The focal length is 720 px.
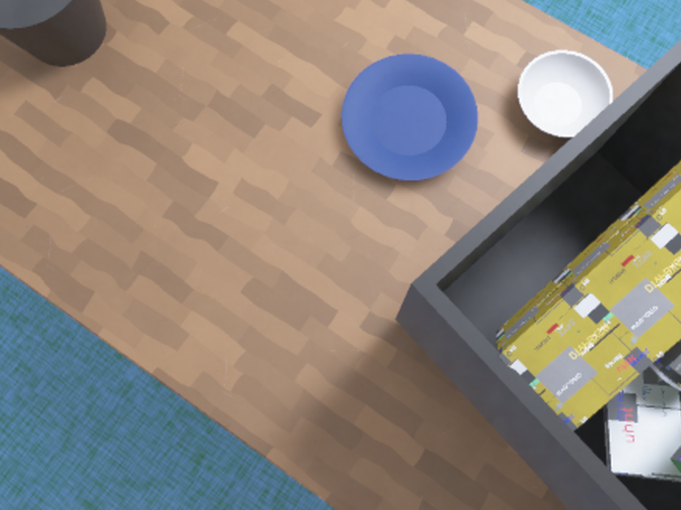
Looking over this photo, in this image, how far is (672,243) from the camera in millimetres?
488

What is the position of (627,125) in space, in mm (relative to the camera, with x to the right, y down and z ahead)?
(281, -127, 699)

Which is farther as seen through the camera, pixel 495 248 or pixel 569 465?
pixel 495 248

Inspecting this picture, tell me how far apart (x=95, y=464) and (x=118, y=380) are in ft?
0.513

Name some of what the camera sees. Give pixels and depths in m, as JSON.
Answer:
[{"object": "plate", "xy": [409, 117], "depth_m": 0.792}, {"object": "bowl", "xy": [563, 92], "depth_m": 0.794}, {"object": "box", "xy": [642, 286], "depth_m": 0.496}]

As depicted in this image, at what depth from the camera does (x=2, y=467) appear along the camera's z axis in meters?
1.372

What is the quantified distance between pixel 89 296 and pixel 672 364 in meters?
0.564

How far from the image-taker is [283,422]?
2.399ft

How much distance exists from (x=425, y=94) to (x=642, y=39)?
0.960m

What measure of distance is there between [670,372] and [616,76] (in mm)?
359

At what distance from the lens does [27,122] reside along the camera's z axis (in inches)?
31.65

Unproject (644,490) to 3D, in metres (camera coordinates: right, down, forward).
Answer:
(0.293, 0.226, 0.709)

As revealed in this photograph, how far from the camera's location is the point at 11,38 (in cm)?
72.7

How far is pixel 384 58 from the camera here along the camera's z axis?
2.604 ft

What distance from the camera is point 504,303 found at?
74.8 cm

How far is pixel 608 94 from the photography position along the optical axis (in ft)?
2.507
